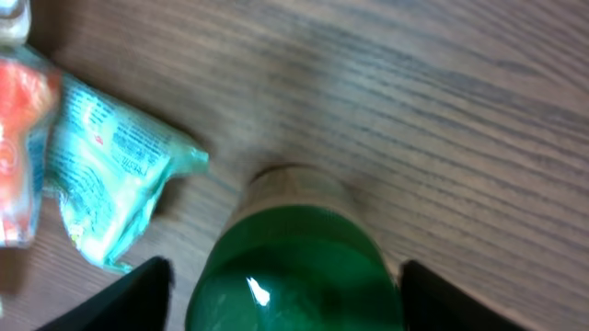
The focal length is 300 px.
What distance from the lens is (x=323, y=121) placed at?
156 mm

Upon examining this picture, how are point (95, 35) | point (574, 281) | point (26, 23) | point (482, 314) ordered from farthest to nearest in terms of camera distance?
1. point (574, 281)
2. point (95, 35)
3. point (26, 23)
4. point (482, 314)

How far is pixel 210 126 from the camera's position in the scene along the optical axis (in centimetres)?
15.8

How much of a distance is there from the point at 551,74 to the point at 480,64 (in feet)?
0.120

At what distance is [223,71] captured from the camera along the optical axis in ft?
0.498

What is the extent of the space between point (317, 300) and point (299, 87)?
10.6 cm

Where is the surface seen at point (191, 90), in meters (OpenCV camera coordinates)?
(-0.052, -0.038, 0.154)

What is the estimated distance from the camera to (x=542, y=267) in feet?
0.564

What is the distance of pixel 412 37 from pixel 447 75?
0.087ft

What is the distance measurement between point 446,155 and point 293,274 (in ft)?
0.396

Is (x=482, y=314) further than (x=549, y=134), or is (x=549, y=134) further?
(x=549, y=134)

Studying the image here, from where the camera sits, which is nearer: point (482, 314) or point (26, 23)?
point (482, 314)

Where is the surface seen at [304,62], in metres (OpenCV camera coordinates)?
(0.006, -0.052, 0.150)

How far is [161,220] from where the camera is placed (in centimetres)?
17.0

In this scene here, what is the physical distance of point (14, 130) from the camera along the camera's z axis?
11.0cm

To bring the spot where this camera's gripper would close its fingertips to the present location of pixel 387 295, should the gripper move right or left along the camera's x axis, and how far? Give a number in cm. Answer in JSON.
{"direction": "right", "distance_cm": 2.7}

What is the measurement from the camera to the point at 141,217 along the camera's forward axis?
13.5cm

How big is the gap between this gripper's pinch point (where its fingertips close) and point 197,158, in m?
0.074

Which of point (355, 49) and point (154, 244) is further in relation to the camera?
point (154, 244)

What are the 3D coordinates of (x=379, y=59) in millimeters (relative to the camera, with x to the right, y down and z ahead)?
(44, -53, 149)

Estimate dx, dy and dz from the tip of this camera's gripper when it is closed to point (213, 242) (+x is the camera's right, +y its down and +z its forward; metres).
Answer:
(-0.045, 0.010, 0.078)

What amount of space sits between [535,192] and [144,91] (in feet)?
0.713

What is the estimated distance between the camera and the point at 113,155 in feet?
0.423

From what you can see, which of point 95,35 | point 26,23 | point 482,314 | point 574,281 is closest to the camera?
point 482,314

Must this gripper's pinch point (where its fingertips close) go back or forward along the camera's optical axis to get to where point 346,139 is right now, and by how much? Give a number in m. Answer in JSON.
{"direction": "forward", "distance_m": 0.063}

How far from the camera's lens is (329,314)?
7.7 cm

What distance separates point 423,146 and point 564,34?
0.084 meters
